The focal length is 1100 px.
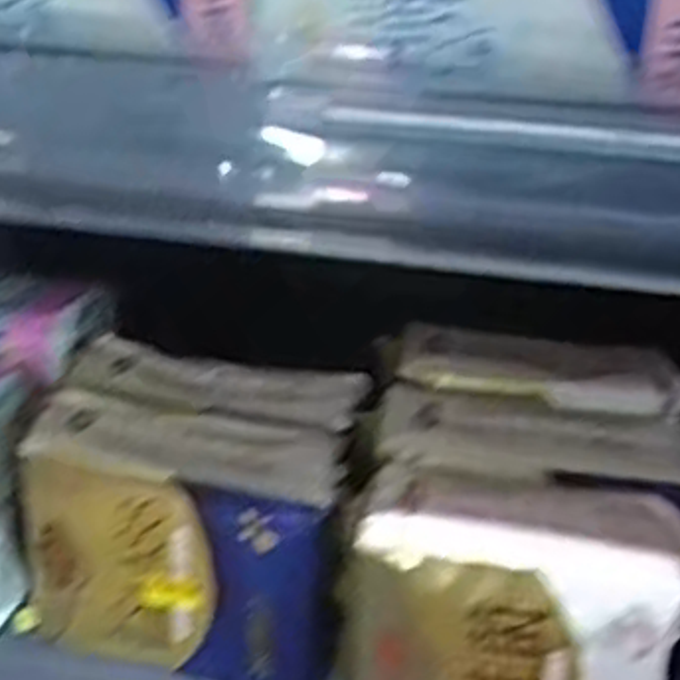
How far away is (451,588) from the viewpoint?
360mm

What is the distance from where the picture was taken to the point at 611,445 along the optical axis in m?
0.410

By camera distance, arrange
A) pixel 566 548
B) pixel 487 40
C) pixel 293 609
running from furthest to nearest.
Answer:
pixel 293 609 > pixel 566 548 > pixel 487 40

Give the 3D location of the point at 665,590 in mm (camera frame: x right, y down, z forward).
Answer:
(102, 78, 350)

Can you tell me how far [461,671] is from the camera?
374 mm

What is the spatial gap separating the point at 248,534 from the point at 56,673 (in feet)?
0.340

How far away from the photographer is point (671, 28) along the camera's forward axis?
26.3cm

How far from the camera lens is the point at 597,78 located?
0.890ft

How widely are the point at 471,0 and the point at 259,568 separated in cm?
21.6

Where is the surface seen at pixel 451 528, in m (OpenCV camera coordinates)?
(0.037, 0.061, 0.365)

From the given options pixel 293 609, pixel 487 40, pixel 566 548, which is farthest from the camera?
pixel 293 609

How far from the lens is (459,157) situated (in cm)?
28.3

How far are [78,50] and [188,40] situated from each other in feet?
0.108

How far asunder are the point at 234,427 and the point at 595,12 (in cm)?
21.8

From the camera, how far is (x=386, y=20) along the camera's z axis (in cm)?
27.3

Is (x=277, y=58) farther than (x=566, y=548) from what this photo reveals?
No

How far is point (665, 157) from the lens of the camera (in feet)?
0.900

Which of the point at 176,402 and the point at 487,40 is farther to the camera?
the point at 176,402

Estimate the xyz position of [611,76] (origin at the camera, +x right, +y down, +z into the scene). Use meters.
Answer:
(0.068, -0.066, 0.270)

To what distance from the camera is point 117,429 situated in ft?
1.352

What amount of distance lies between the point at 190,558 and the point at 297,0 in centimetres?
21.1

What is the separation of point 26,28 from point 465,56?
0.409ft

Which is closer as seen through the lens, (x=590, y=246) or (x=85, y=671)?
(x=590, y=246)
